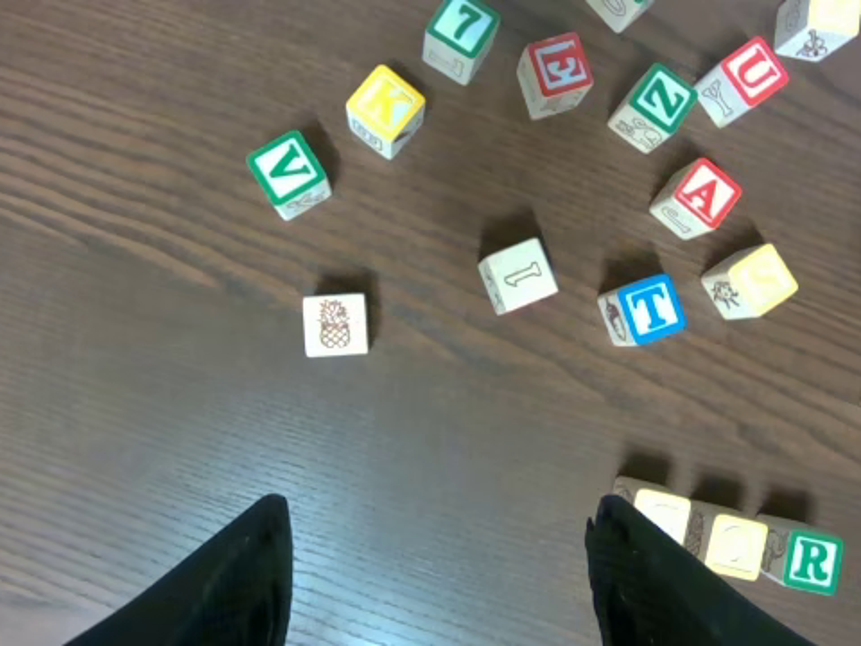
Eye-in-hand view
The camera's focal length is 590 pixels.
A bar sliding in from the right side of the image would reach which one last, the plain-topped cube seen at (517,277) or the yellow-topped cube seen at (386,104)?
the yellow-topped cube
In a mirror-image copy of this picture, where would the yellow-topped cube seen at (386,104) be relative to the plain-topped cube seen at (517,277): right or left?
right
